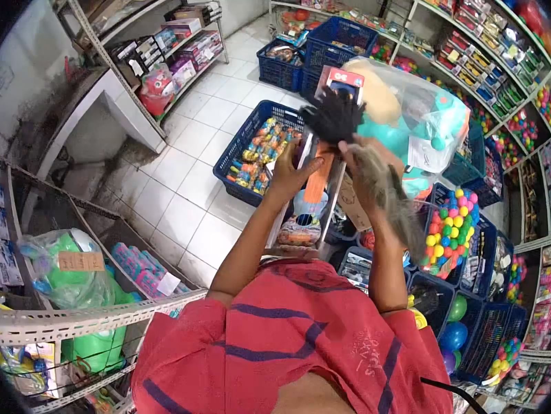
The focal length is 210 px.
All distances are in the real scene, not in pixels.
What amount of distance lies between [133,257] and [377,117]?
126.0cm

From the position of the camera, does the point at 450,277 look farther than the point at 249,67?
No

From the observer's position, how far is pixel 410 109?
1.25 meters

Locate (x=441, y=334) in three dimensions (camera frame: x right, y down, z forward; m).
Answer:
(1.024, 0.801, 0.821)

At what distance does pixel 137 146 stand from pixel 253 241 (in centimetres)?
187.2

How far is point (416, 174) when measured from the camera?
21.35 inches

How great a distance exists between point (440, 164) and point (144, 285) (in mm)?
1246

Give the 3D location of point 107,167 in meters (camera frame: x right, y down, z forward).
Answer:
(-1.605, -0.369, 1.518)

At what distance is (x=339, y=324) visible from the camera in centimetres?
22.6

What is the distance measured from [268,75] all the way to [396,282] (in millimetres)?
1873

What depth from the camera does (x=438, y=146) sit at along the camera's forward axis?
0.34 m

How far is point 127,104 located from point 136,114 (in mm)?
124

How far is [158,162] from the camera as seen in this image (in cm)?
157.5

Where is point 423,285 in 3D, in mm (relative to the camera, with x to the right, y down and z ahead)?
(1116, 601, 1233)

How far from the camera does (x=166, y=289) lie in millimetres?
832

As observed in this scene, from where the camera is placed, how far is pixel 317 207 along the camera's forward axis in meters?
0.42

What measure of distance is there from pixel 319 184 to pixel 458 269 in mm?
1314

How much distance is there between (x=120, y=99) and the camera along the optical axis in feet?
3.14

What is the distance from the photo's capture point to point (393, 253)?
274 millimetres
